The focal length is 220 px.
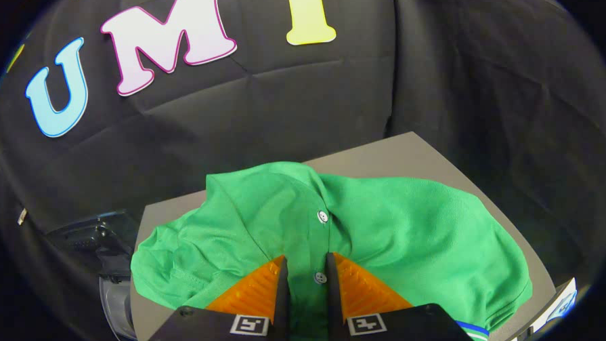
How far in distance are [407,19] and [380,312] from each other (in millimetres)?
804

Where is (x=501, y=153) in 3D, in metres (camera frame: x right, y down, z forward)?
(0.580, -0.056, 0.454)

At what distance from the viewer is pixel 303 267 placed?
0.133m

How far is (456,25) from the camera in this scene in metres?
0.369

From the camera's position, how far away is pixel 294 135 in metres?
0.740

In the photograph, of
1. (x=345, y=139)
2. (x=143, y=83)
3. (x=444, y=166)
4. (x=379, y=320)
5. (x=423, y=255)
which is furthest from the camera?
(x=345, y=139)

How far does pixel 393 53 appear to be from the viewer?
61.3 cm

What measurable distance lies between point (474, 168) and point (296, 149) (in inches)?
24.71

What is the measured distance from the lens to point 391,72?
66.3 cm

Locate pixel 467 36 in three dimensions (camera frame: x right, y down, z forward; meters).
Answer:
(0.447, -0.424, 0.366)

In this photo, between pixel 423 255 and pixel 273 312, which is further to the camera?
pixel 423 255

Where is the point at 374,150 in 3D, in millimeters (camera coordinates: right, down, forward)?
(96, -30, 284)

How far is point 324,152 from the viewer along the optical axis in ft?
2.733

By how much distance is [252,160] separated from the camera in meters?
0.735

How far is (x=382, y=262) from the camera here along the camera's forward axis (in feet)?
0.439

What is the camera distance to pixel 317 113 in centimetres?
71.7

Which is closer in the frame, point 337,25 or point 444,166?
point 444,166

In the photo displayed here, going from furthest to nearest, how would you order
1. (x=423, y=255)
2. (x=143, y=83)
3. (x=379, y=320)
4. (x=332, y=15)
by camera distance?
(x=332, y=15), (x=143, y=83), (x=423, y=255), (x=379, y=320)

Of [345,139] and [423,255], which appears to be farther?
[345,139]

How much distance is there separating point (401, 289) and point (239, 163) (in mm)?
678

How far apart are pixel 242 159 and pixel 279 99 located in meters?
0.252

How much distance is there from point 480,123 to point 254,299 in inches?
28.29

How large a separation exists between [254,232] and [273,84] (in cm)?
56.7
